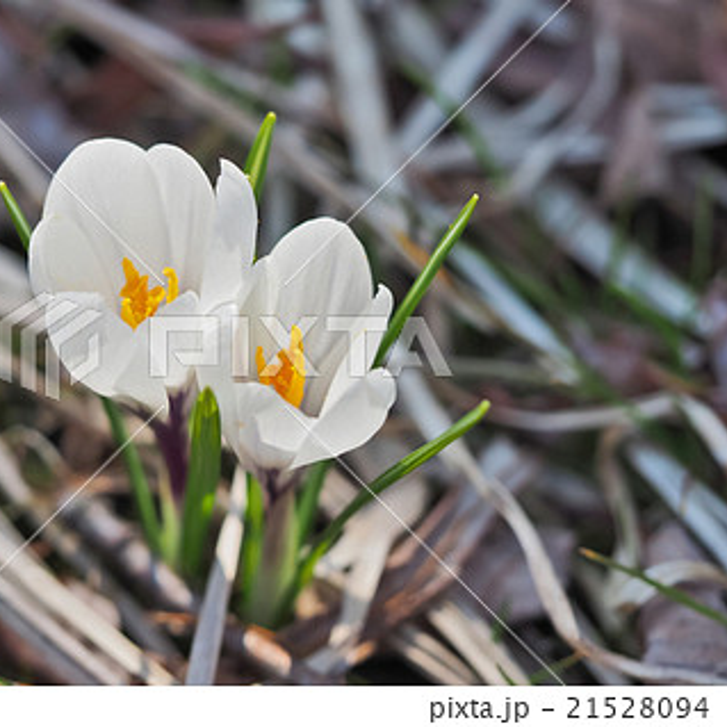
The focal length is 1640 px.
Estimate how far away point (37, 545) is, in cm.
39.2
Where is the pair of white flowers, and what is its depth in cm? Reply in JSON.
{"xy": [213, 276], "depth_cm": 30.1}
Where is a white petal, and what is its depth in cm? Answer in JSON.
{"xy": [313, 297], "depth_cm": 31.2}
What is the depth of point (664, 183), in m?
0.472
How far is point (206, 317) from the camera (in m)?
0.294
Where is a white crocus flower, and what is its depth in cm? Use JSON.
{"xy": [135, 260], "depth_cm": 32.1}
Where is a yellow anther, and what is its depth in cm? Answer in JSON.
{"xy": [286, 370], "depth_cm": 30.9}
